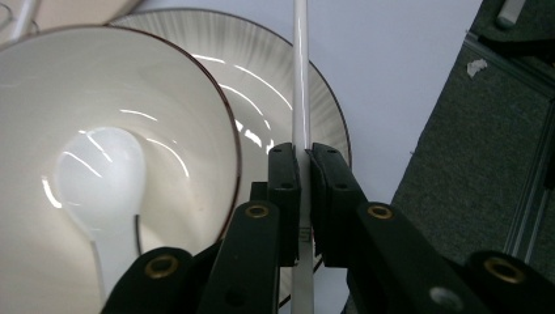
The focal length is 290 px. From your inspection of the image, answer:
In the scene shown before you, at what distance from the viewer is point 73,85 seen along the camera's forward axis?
129mm

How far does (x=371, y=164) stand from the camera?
190mm

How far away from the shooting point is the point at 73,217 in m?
0.14

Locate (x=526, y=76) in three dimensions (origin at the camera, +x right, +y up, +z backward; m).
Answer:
(0.907, 0.292, -1.026)

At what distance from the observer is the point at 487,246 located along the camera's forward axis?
846 mm

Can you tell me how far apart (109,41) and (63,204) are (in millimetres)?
86

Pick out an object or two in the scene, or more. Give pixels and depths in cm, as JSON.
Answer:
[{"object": "bowl", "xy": [162, 98], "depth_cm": 14.3}, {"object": "plate", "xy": [282, 72], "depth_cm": 17.9}, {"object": "white table", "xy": [394, 67], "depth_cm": 21.5}, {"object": "white spoon", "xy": [98, 177], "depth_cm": 14.6}, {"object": "white chopstick", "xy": [301, 79], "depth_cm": 12.9}]

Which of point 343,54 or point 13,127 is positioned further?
point 343,54

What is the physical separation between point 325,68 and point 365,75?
0.03 metres

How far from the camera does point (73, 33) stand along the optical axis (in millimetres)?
113

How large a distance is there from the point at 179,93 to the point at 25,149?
0.07 meters

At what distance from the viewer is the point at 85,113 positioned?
0.459ft

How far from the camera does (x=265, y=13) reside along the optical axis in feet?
0.71

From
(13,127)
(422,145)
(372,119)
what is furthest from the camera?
(422,145)

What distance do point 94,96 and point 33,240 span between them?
0.07 metres

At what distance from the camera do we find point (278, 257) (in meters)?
0.06

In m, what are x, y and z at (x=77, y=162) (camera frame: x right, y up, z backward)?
(-0.102, -0.003, -0.144)

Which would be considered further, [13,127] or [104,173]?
[104,173]
